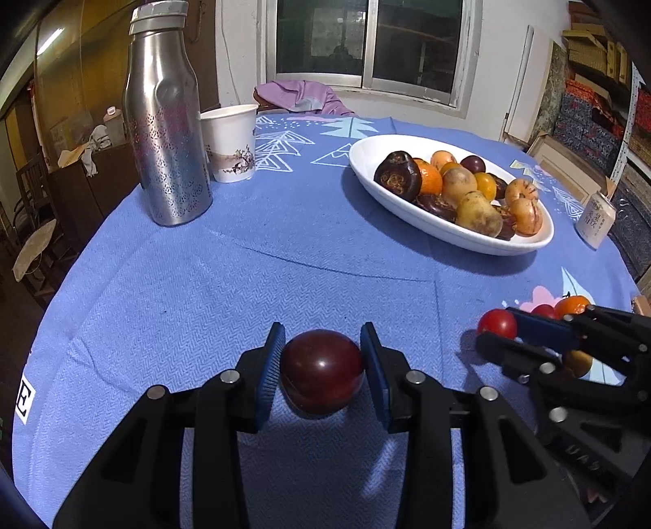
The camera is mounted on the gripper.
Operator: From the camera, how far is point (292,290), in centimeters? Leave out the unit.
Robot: 16.4
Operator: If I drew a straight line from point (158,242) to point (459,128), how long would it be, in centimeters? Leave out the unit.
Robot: 154.0
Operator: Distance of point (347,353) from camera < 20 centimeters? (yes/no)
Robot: Yes
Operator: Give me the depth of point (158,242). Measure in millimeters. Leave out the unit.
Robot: 190
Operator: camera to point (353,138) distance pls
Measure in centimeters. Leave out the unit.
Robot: 37.6
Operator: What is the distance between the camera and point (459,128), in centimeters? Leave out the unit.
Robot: 112.3
